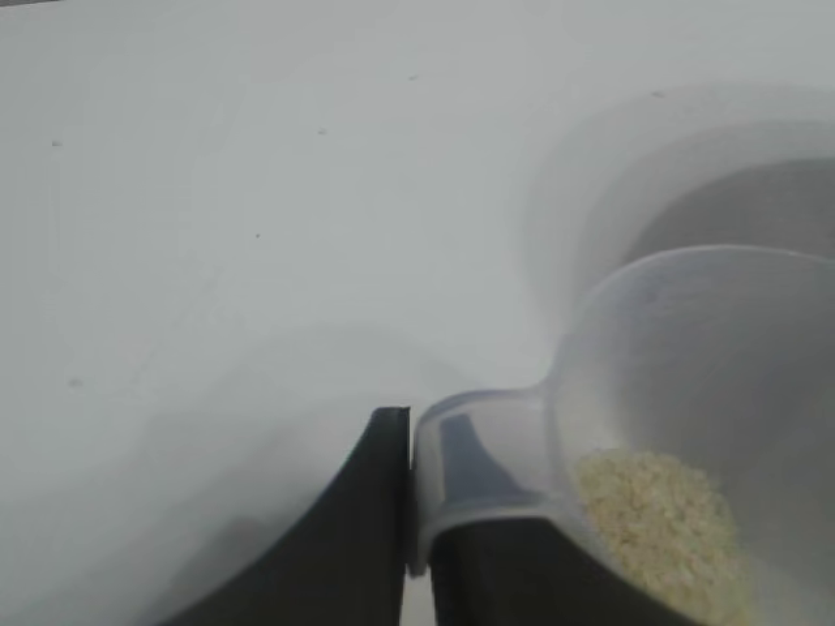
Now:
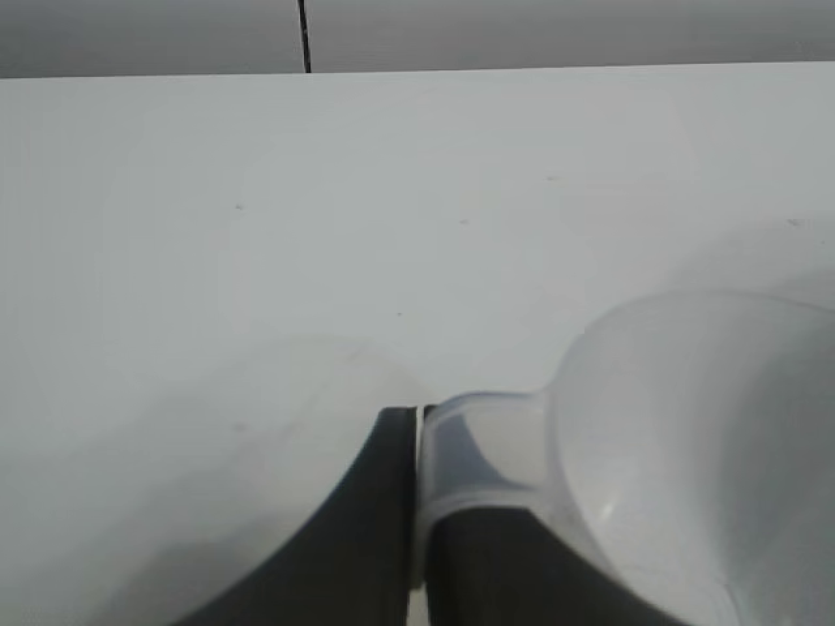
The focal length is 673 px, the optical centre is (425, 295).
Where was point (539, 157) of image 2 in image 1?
[401, 57]
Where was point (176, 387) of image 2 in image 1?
[8, 347]
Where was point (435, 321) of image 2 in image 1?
[306, 237]
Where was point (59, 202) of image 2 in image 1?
out of view
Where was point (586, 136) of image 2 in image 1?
[448, 32]
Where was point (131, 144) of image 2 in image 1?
out of view
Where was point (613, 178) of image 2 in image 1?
[481, 71]
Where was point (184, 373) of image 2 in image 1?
[16, 330]
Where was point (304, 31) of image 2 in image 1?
out of view
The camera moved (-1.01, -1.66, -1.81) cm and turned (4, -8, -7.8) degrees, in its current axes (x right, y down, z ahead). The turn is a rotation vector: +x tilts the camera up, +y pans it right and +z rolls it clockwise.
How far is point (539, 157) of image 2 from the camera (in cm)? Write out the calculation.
In image 1: (401, 57)
Lens distortion: small
With the camera's turn undone = (401, 57) rotated by (-4, 8, 7.8) degrees = (523, 112)
Shift in y = 112 − 157 = -45 px
Pixels from centre = 112 − 295 = -183 px
Depth = (focal length × move down − pixels from centre × move ahead) ÷ shift = (673 × (-1.66) − (-183) × (-1.81)) ÷ (-45) = (-1117.18 − 331.23) ÷ (-45) = -1448.41 ÷ (-45) = 32.2 cm
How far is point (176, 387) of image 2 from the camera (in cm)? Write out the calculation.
In image 1: (8, 347)
Lens distortion: small
With the camera's turn undone = (8, 347) rotated by (-4, 8, 7.8) degrees = (121, 342)
Shift in x = 121 − 176 = -55 px
Pixels from centre = 121 − 425 = -304 px
Depth = (focal length × move right − pixels from centre × move ahead) ÷ shift = (673 × (-1.01) − (-304) × (-1.81)) ÷ (-55) = (-679.73 − 550.24) ÷ (-55) = -1229.97 ÷ (-55) = 22.4 cm
